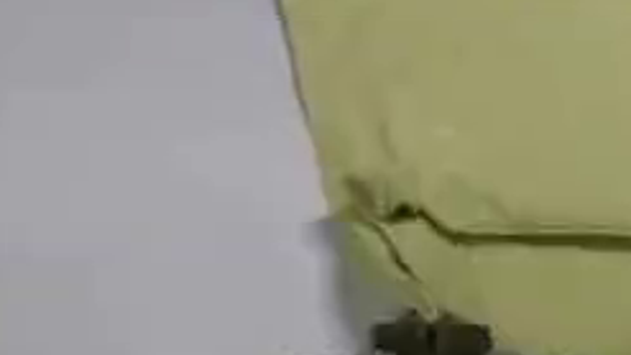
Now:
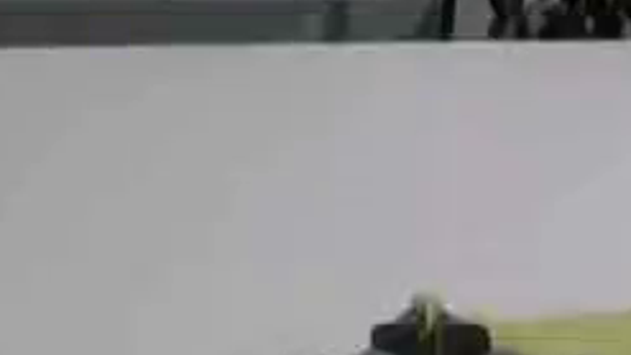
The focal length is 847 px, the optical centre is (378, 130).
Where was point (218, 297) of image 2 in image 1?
[214, 119]
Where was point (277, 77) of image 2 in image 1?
out of view
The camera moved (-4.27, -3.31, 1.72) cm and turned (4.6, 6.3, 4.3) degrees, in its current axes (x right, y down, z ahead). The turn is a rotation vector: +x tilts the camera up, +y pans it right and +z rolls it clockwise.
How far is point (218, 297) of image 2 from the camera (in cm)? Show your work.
Match in image 1: (214, 119)
Lens distortion: small
Without the rotation = (214, 119) rotated by (-4.6, -6.3, -4.3) degrees = (117, 204)
Disparity in x = 117 − 218 = -101 px
Pixels from centre = 117 − 378 = -261 px
Depth = (focal length × move right − pixels from centre × move ahead) ÷ disparity = (847 × (-4.27) − (-261) × 1.72) ÷ (-101) = (-3616.69 − (-448.92)) ÷ (-101) = -3167.77 ÷ (-101) = 31.4 cm
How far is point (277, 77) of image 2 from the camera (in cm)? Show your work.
Match in image 1: out of view, so can't triangulate
Estimated depth ≈ 51.4 cm
